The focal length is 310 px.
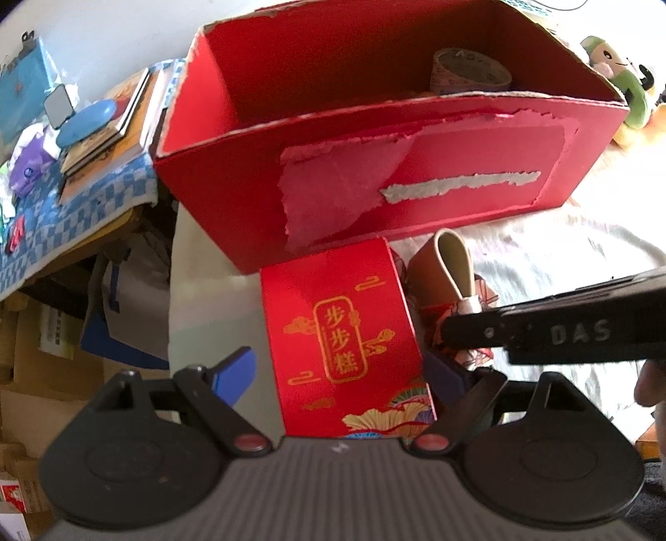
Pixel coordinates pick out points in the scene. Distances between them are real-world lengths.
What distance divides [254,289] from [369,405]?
123 millimetres

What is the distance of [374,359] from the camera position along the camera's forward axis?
156 millimetres

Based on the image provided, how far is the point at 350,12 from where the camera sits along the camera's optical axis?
0.665 ft

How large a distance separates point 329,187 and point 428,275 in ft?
0.257

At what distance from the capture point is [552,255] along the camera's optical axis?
0.215 metres

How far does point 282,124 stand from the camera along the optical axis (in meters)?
0.114

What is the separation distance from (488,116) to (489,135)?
0.053 feet

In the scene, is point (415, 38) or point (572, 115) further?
point (415, 38)

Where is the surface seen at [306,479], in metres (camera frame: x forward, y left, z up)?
(0.049, 0.007, -0.038)

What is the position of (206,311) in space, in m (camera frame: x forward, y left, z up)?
(0.221, 0.105, -0.027)

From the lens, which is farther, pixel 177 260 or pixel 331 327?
pixel 177 260

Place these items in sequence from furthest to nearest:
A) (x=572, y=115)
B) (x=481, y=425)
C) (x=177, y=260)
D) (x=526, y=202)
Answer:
(x=177, y=260) → (x=526, y=202) → (x=572, y=115) → (x=481, y=425)

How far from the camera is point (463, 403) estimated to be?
76mm

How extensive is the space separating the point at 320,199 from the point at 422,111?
2.80 inches

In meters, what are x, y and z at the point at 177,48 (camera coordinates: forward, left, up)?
(0.469, 0.364, 0.500)

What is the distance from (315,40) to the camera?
0.225m

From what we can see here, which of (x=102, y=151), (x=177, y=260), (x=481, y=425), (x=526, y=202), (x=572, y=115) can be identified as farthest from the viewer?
(x=102, y=151)

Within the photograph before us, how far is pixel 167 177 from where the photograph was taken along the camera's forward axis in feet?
0.400

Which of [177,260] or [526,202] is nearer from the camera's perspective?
[526,202]

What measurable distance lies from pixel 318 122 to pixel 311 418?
14.0cm

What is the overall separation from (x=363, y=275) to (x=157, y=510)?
0.151 m

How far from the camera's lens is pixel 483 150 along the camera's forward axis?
0.487 ft

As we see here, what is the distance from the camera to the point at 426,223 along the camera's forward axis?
21.4 centimetres
